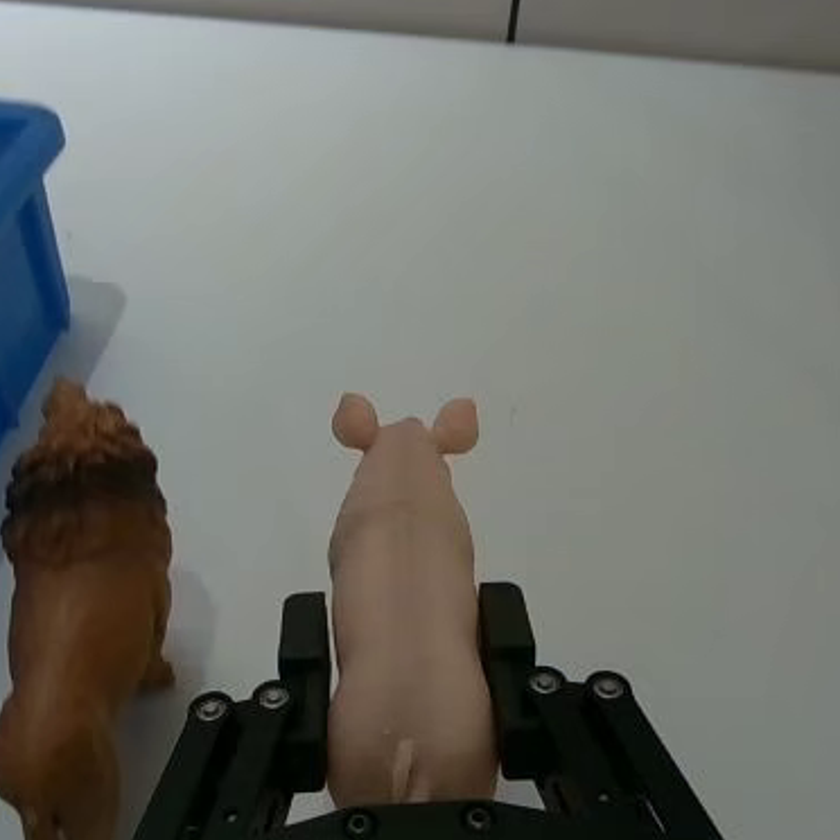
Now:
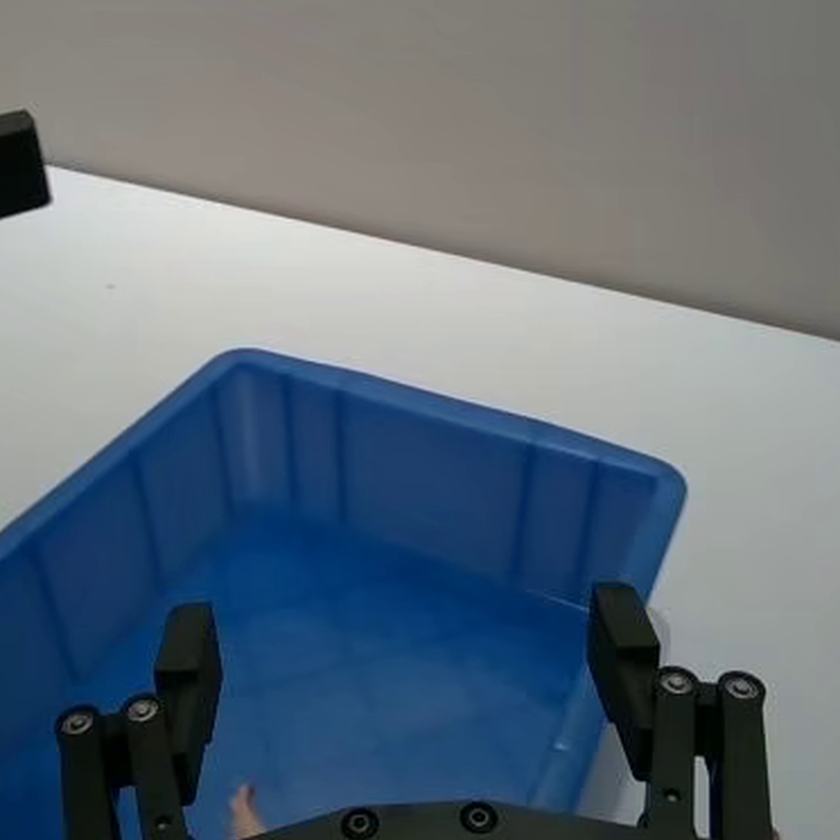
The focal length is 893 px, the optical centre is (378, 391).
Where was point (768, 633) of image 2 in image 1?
[225, 283]
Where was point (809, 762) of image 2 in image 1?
[249, 379]
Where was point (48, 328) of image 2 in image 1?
out of view
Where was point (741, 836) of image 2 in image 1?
on the gripper
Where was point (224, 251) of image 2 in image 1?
out of view
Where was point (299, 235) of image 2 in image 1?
out of view
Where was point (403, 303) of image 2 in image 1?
out of view
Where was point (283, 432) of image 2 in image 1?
out of view
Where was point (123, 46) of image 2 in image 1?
out of view
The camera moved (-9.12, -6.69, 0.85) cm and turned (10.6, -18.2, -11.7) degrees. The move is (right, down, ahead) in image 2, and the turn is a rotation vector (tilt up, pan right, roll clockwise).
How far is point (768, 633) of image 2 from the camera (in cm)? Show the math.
Match in image 1: (225, 283)
Lens distortion: small
Without the rotation = (225, 283) rotated by (-10.6, 18.2, 11.7) degrees = (518, 450)
Shift in x = 518 - 768 = -250 px
Pixels from centre = 518 - 378 = 140 px
Depth = (focal length * move right - pixels from centre * move ahead) / shift = (893 * (-9.12) - 140 * 0.85) / (-250) = (-8144.16 - 119) / (-250) = -8263.16 / (-250) = 33.1 cm
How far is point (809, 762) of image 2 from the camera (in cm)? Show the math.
Match in image 1: (249, 379)
Lens distortion: small
Without the rotation = (249, 379) rotated by (-10.6, 18.2, 11.7) degrees = (522, 549)
Shift in x = 522 - 809 = -287 px
Pixels from centre = 522 - 378 = 144 px
Depth = (focal length * move right - pixels from centre * move ahead) / shift = (893 * (-9.12) - 144 * 0.85) / (-287) = (-8144.16 - 122.4) / (-287) = -8266.56 / (-287) = 28.8 cm
